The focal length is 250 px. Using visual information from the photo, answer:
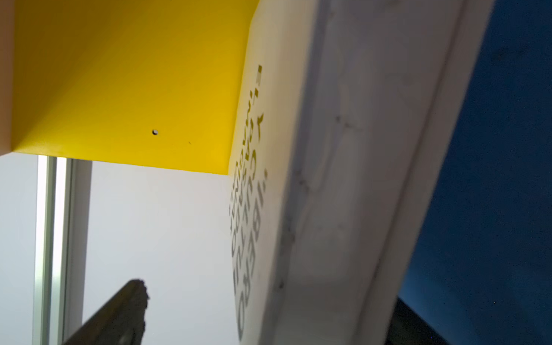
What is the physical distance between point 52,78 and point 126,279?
270mm

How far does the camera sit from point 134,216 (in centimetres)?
33.8

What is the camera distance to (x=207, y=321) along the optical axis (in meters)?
0.42

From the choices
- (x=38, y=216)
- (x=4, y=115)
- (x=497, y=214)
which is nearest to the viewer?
(x=497, y=214)

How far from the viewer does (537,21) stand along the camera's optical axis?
78 millimetres

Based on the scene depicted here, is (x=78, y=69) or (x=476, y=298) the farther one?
(x=78, y=69)

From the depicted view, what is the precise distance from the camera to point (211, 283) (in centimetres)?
40.4

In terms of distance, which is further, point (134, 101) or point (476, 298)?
point (134, 101)

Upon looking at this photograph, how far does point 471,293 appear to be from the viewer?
0.10 m

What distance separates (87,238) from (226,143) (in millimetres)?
233

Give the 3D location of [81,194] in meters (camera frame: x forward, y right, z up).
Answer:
(0.304, -0.253, -0.026)

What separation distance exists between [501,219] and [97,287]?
0.43 metres

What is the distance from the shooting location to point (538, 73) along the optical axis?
7.8 cm

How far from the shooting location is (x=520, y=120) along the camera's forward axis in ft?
0.27

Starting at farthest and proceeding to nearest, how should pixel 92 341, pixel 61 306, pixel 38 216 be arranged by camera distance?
pixel 61 306
pixel 38 216
pixel 92 341

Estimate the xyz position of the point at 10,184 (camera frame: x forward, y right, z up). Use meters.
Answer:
(0.277, -0.324, -0.015)

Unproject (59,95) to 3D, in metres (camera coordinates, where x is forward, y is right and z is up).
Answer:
(0.216, -0.209, 0.069)

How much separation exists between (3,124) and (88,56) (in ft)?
0.30

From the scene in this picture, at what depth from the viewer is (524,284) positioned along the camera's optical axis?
8.2 cm

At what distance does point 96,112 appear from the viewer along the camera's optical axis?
0.23 meters

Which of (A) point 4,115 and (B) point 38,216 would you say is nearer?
(A) point 4,115

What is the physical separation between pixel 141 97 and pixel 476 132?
0.861ft

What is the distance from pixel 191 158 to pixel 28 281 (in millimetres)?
275
